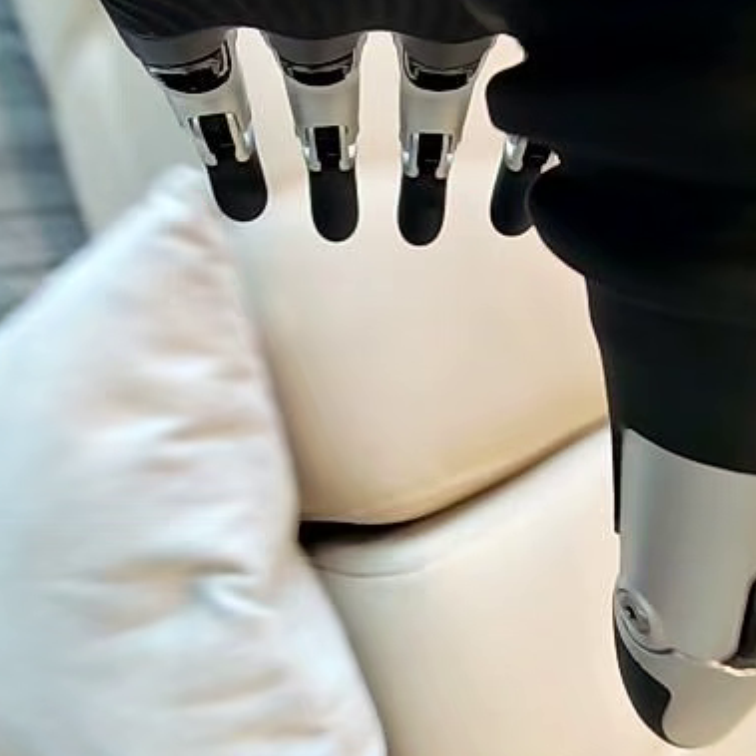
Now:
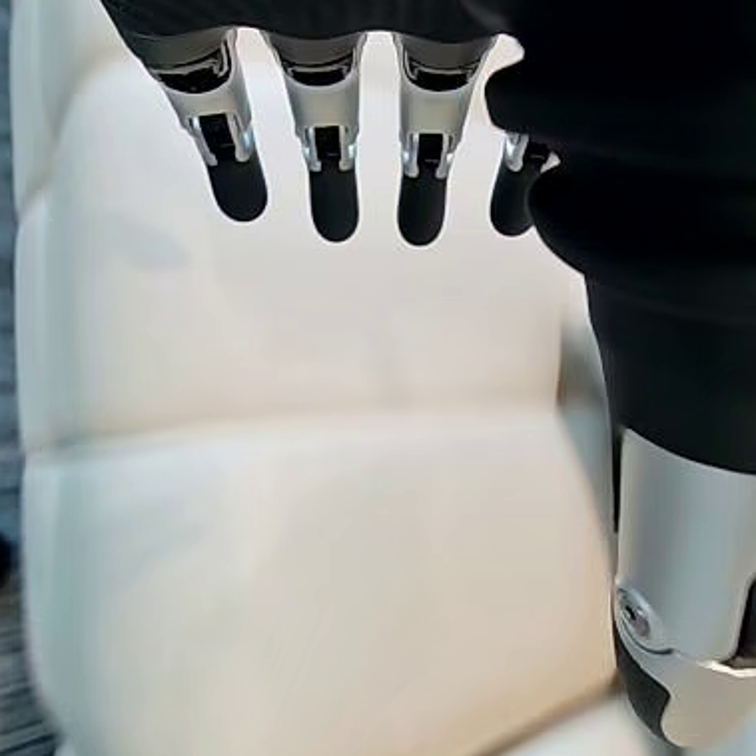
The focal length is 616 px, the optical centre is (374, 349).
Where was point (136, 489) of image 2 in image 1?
[285, 241]
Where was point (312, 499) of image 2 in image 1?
hidden
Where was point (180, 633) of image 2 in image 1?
[344, 340]
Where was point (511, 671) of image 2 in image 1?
[577, 367]
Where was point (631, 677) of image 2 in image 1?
on the gripper
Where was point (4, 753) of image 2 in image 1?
hidden
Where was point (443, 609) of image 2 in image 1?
[523, 318]
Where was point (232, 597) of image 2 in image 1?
[377, 309]
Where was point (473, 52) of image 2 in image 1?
on the gripper
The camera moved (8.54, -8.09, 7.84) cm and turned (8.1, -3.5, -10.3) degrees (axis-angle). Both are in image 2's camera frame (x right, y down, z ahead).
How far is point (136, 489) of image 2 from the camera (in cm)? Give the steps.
Same point in image 1: (285, 241)
Lens distortion: small
With the camera's turn undone = (285, 241) rotated by (-8.1, 3.5, 10.3) degrees = (337, 319)
Parallax in x = 337 - 136 = 201 px
Pixels from centre = 337 - 374 = -37 px
Depth = (focal length · move right - pixels from centre · move ahead) / parallax = (616 · 8.54 - (-37) · 7.84) / 201 = (5260.64 - (-290.08)) / 201 = 5550.72 / 201 = 27.6 cm
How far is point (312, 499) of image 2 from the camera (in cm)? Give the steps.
Same point in image 1: hidden, so can't triangulate
Estimated depth ≈ 29.3 cm
